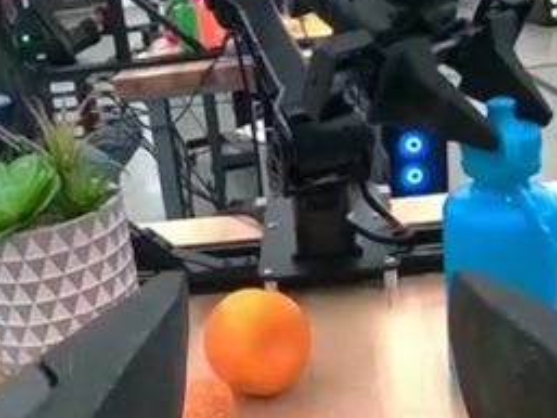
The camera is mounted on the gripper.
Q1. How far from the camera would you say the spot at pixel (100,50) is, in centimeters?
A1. I'd say 198.0 centimeters.

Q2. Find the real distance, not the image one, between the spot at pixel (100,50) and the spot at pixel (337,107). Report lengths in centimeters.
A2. Somewhere around 153.8 centimeters.

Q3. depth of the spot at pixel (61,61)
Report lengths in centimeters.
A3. The depth is 194.4 centimeters.

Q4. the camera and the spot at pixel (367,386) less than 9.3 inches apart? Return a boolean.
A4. False

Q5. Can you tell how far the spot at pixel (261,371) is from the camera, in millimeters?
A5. Roughly 476 millimeters.

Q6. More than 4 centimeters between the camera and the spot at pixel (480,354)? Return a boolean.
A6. True

